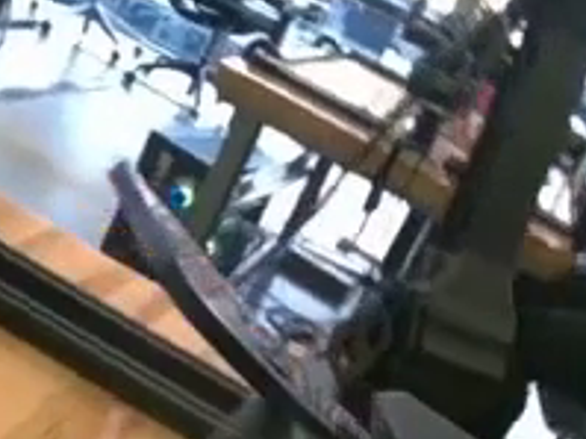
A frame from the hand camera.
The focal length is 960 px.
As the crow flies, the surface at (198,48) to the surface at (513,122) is 3.90 metres.
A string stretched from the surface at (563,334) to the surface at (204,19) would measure 2.53 metres.
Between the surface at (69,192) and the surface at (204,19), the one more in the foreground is the surface at (69,192).
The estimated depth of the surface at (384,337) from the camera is 0.56 metres.
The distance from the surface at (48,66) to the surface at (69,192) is 1.38 metres.
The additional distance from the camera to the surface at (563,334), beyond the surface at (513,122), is 1.62 metres.
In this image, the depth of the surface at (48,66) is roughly 4.45 metres.
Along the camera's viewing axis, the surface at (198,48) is 4.36 metres out.
